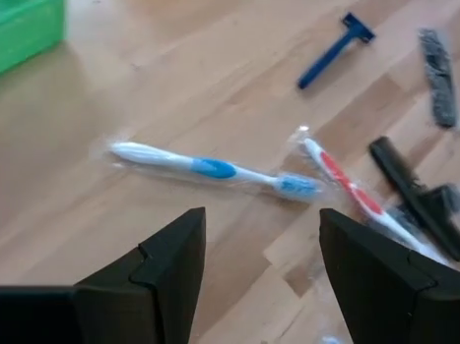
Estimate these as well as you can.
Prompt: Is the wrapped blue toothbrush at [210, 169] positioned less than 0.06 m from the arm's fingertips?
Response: No

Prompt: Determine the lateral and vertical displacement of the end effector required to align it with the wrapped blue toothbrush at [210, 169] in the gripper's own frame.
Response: 0.027 m to the left and 0.026 m down

